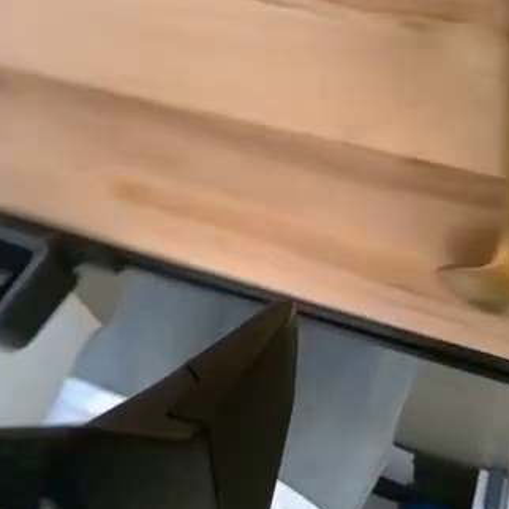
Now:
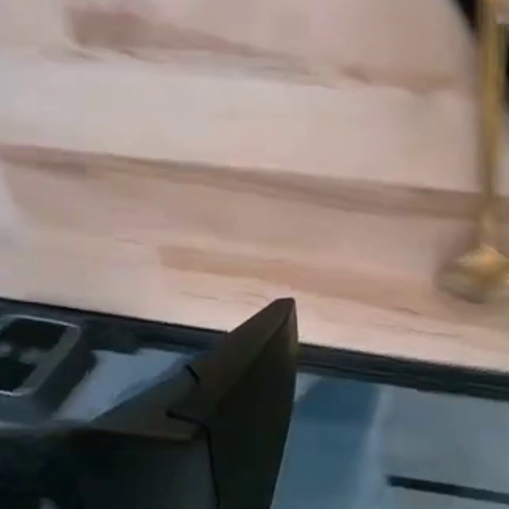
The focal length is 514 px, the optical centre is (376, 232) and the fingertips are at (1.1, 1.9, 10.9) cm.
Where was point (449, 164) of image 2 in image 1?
[466, 139]
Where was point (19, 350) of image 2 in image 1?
out of view
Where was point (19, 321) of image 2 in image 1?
out of view
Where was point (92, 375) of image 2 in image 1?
[72, 292]
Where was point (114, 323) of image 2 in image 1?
[83, 244]
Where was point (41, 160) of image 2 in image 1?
out of view
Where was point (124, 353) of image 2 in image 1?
[106, 269]
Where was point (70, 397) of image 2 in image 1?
[49, 319]
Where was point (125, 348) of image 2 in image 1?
[108, 264]
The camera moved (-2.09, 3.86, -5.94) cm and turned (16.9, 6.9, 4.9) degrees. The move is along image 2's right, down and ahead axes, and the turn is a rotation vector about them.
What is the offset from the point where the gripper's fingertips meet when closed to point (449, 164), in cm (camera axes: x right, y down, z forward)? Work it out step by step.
In image 1: (466, 139)
Lens distortion: small
Without the rotation = (466, 139) rotated by (-16.9, -6.9, -4.9) degrees = (401, 288)
Parallax in y = 288 - 164 = 124 px
Pixels from centre = 288 - 232 = 56 px
Depth = (focal length × move down - pixels from centre × move ahead) / parallax = (514 × 3.86 - 56 × (-5.94)) / 124 = (1984.04 - (-332.64)) / 124 = 2316.68 / 124 = 18.7 cm
Right of the camera = (x - centre x) × depth / focal length = (449 - 376) × 18.7 / 514 = 2.7 cm
Down from the camera = (y - centre y) × depth / focal length = (164 - 232) × 18.7 / 514 = -2.5 cm
Offset = (right, down, depth) - fingertips = (2.7, -2.5, 18.7) - (1.1, 1.9, 10.9) = (1.6, -4.4, 7.8) cm
Is that point where the fingertips would close? no
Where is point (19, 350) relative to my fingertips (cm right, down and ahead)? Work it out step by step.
In image 1: out of view, so can't triangulate
Depth by eye ≈ 24.9 cm
Right of the camera ≈ -17.5 cm
Down from the camera ≈ 5.8 cm
Offset = (right, down, depth) - fingertips = (-17.5, 5.8, 24.9) - (1.1, 1.9, 10.9) = (-18.6, 3.9, 14.0) cm
Is that point where the fingertips would close? no
